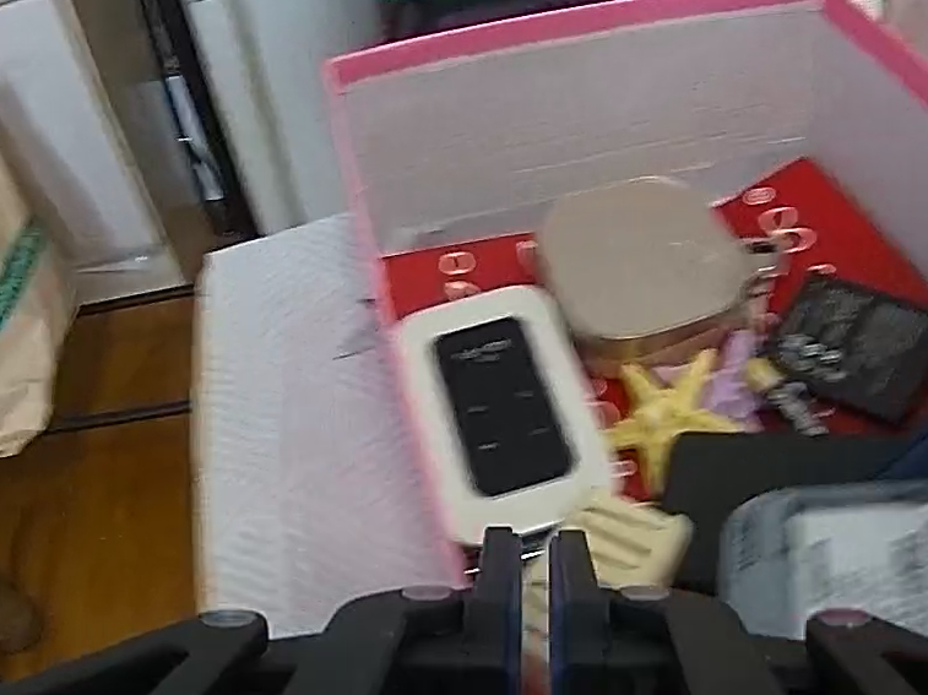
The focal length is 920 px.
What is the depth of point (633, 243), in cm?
33.7
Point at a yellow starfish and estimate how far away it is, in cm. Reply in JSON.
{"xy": [666, 413], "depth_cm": 30.8}
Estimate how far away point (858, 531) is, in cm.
20.0
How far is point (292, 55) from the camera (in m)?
1.032
